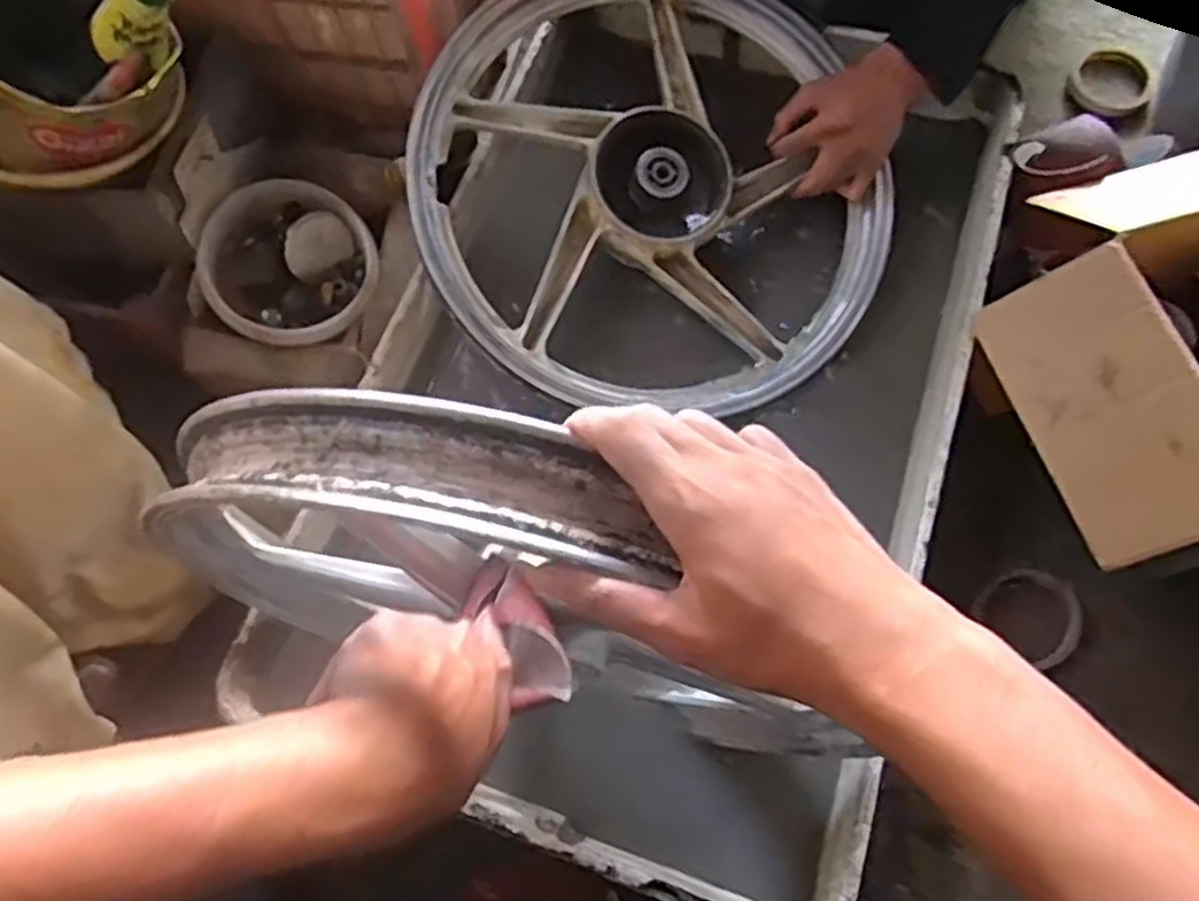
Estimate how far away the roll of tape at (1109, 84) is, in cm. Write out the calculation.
Edges: (1065, 84), (1153, 84)
True span: about 9.3 cm
Span in the image = 1153 - 1065 = 88 px
Focal length: about 840 px
Distance = focal length * true span / span in the image = 840 * 9.3 / 88 = 88.8 cm
